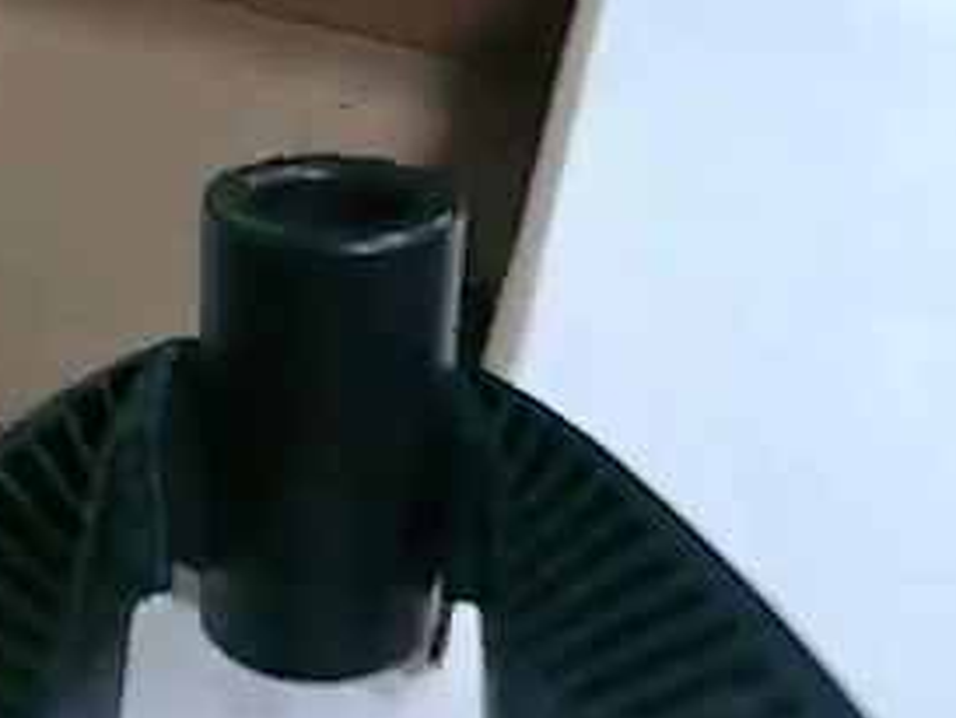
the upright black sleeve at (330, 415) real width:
2.3 cm.
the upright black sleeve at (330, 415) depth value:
13.2 cm.
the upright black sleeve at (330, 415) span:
4.7 cm.
